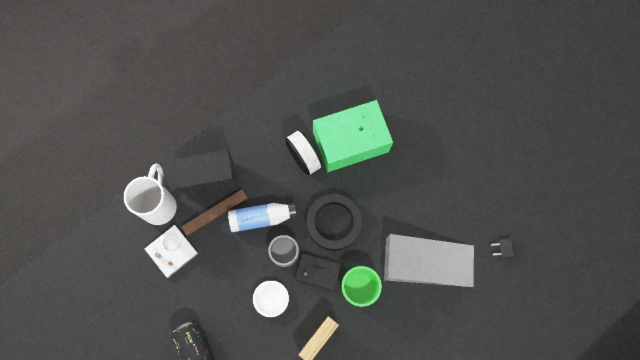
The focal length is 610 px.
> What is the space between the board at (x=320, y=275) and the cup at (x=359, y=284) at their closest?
1.2 centimetres
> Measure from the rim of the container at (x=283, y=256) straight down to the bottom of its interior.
3.0 centimetres
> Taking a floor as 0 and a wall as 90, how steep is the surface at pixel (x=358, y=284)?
0°
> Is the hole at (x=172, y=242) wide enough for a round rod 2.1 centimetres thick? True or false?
true
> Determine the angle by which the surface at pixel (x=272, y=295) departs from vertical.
90°
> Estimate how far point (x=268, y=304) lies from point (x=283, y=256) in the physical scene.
9.5 centimetres
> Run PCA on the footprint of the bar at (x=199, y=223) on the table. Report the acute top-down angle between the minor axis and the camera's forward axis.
33°
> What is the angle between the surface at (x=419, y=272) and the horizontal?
21°
